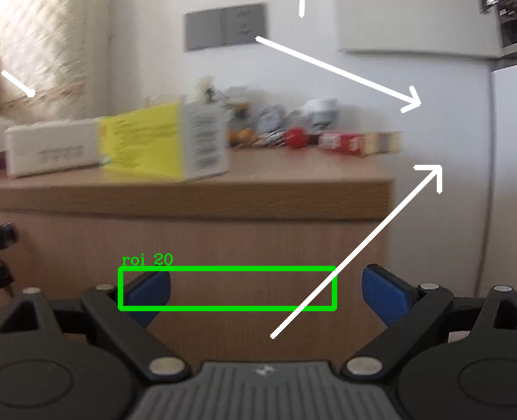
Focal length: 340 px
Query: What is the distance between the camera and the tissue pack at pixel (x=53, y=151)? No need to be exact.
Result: Around 33 cm.
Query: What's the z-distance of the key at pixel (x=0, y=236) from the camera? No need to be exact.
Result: Around 26 cm.
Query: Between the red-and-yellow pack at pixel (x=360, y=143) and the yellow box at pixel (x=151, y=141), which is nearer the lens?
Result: The yellow box.
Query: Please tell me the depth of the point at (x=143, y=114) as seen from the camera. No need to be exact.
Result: Around 24 cm.
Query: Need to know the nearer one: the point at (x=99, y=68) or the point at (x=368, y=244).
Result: The point at (x=368, y=244).
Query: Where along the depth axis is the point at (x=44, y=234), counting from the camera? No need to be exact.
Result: Around 26 cm.
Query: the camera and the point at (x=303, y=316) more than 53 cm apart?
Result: Nope.
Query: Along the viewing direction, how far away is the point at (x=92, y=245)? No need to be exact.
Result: Around 25 cm.
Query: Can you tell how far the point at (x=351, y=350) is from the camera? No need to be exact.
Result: Around 23 cm.
